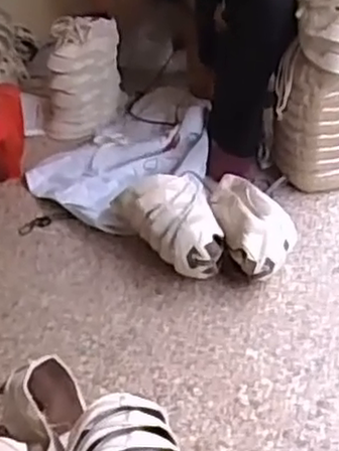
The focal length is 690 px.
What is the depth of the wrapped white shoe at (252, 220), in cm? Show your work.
Edges: (226, 174), (266, 277)
True span across the line of sight ≈ 20.9 cm
Span in pixels = √((266 − 226)² + (277 − 174)²) = 110 px
Depth = focal length × true span ÷ span in pixels = 690 × 20.9 ÷ 110 = 131.1 cm
